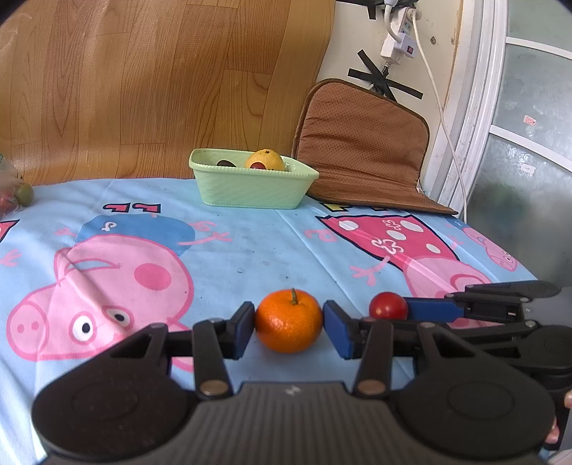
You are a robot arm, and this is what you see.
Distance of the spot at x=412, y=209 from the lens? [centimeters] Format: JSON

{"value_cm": 46.5}

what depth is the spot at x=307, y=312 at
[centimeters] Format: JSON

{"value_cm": 14.3}

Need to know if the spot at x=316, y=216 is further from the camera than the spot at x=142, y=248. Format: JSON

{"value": true}

